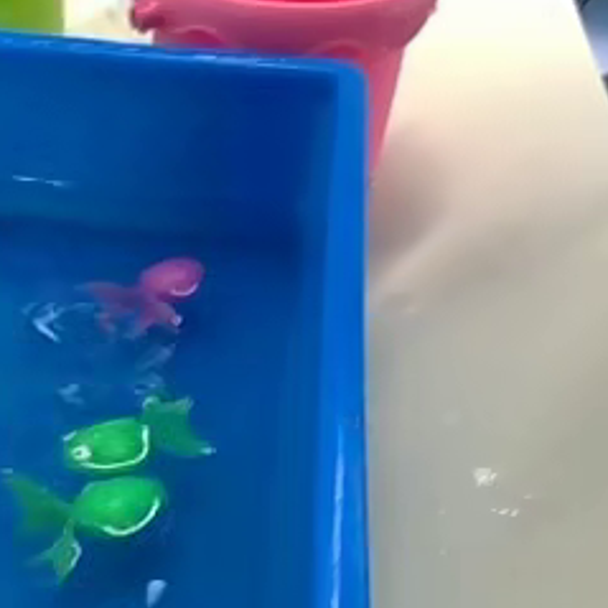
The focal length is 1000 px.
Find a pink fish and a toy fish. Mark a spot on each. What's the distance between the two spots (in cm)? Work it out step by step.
Pink fish: at (141, 304), depth ≈ 32.2 cm
Toy fish: at (113, 446), depth ≈ 26.9 cm
Offset across the image ≈ 4.0 cm
Depth offset = 32.2 − 26.9 = 5.3 cm
Distance = √(offset across the image² + depth offset²) = √(4.0² + 5.3²) = 6.6 cm
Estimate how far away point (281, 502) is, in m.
0.257
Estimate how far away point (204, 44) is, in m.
0.329
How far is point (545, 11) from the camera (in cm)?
54.9
